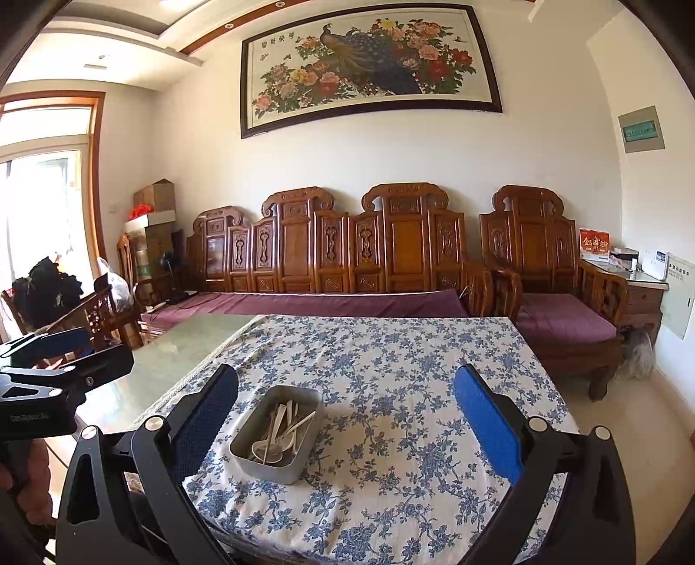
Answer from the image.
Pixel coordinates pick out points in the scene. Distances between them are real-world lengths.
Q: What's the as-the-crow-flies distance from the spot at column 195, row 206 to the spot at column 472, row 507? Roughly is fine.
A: 8 feet
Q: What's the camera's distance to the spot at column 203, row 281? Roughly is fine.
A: 6 feet
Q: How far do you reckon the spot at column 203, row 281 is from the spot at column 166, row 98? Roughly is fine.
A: 6 feet
